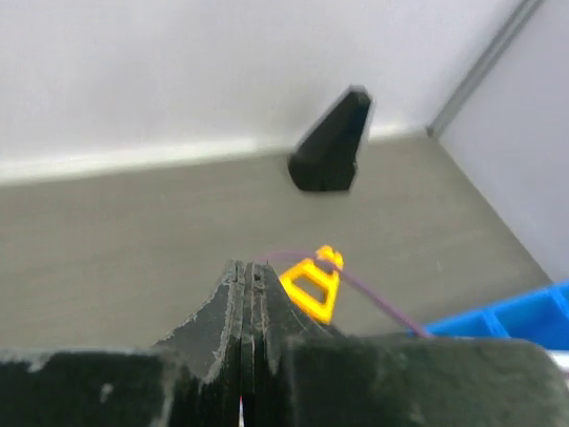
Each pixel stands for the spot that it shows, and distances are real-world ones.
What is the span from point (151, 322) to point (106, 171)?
10.97 inches

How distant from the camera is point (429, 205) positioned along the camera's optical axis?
3.092ft

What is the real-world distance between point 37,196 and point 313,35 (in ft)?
1.662

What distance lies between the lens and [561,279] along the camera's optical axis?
35.83 inches

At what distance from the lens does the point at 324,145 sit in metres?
0.786

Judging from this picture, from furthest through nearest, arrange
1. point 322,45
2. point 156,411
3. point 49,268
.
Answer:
1. point 322,45
2. point 49,268
3. point 156,411

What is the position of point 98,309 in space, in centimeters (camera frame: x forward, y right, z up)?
(59.1, -24.8, -12.8)

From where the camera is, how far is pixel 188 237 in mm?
707

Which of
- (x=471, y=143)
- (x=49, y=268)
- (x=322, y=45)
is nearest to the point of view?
(x=49, y=268)

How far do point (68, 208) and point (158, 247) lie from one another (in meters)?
0.148

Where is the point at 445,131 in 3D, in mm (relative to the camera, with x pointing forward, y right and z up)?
(1119, 387, 197)

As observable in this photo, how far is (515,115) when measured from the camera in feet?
3.175

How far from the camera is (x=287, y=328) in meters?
0.088

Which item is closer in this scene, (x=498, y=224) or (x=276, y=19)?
(x=276, y=19)

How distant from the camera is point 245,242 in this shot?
736 mm

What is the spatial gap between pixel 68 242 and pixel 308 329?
2.070 ft

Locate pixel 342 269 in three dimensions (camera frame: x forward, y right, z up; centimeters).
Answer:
(75.9, 9.4, -9.3)

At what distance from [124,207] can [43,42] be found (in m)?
0.260

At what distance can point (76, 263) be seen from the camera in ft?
2.036

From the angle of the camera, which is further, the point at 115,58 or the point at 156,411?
the point at 115,58

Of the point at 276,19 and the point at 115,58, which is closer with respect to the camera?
the point at 115,58

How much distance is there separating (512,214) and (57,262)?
2.912 feet

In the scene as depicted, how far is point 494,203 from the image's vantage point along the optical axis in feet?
3.313
